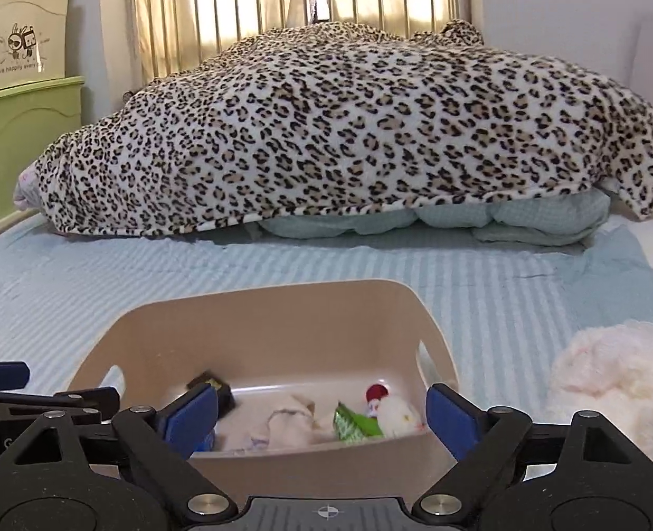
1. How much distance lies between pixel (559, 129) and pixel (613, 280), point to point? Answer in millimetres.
Around 256mm
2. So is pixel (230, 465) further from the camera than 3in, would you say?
Yes
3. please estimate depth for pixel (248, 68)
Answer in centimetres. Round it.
Around 74cm
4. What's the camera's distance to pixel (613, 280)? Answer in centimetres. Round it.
Around 50cm
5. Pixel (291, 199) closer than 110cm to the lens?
Yes
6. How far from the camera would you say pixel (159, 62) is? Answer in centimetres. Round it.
Around 163cm
